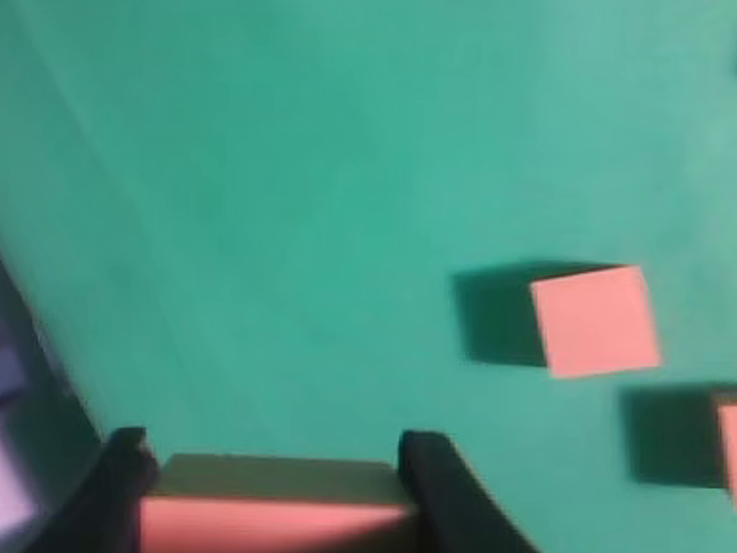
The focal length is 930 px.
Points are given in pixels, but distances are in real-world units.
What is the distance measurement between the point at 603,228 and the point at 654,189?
2.0 cm

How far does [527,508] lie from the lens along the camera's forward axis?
32.6cm

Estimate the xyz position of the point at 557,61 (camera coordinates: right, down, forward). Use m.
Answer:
(0.064, -0.073, 0.323)

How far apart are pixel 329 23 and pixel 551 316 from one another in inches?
5.32

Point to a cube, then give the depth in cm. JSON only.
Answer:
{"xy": [272, 534], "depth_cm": 9.9}

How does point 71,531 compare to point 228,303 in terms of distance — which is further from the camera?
point 228,303

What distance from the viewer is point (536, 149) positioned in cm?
32.4

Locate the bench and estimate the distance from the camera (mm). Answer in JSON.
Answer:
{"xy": [295, 90], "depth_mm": 347}

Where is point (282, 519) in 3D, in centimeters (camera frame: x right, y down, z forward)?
(-0.9, 2.5, 9.9)

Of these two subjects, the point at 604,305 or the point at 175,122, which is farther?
the point at 175,122

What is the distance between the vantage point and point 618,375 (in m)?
0.318

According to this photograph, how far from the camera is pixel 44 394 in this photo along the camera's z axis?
1.588ft

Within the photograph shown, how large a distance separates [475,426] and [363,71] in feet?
0.436

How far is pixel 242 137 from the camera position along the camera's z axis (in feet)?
1.157

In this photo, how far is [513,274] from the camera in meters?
0.326

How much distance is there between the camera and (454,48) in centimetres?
33.1

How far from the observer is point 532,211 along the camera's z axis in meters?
0.325

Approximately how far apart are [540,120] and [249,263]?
11.8cm

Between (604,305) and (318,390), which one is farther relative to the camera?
(318,390)
